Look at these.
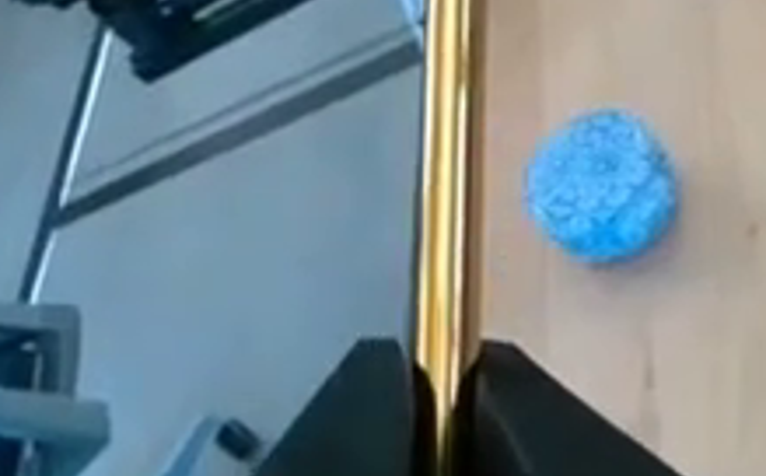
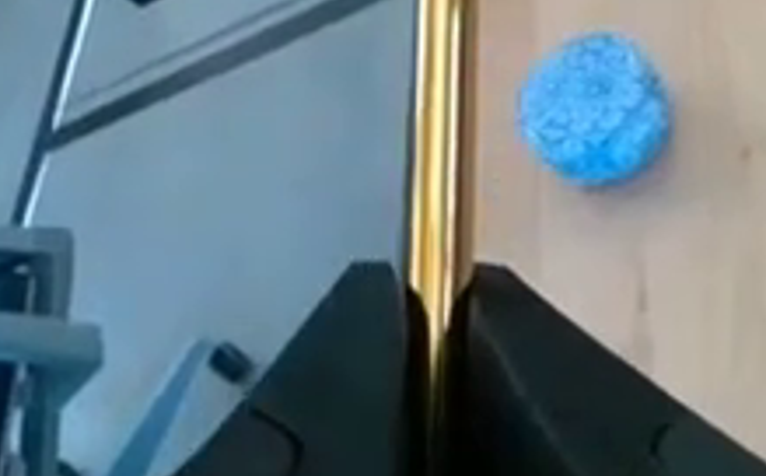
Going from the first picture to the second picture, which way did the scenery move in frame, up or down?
Up
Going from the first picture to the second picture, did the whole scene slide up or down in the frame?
Up
